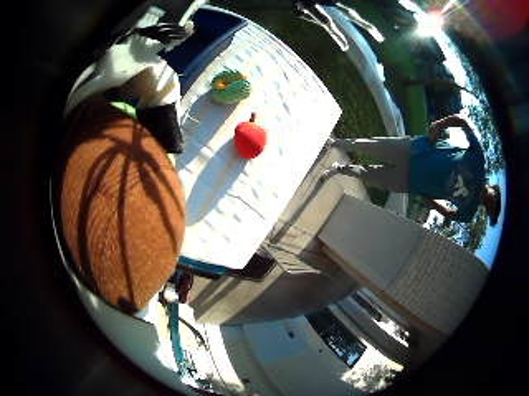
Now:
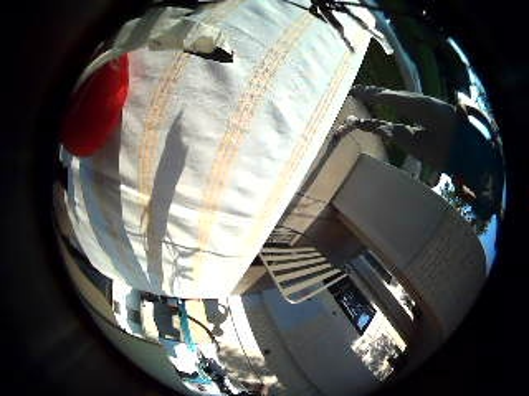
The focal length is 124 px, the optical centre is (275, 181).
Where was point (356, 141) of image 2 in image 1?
[339, 183]
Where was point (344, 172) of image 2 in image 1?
[329, 209]
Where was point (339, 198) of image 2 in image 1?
[324, 233]
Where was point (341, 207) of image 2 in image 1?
[326, 240]
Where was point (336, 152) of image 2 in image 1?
[322, 192]
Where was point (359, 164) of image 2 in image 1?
[342, 202]
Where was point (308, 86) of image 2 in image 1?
[301, 157]
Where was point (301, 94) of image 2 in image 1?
[299, 160]
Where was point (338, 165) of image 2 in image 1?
[323, 203]
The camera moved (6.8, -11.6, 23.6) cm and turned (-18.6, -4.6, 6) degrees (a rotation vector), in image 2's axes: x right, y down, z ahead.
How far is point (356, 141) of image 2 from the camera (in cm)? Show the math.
In image 1: (339, 183)
Lens distortion: too large to triangulate
Depth ~ 119.6 cm
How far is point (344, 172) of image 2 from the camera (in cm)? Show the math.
In image 1: (329, 209)
Lens distortion: too large to triangulate
Depth ~ 136.1 cm
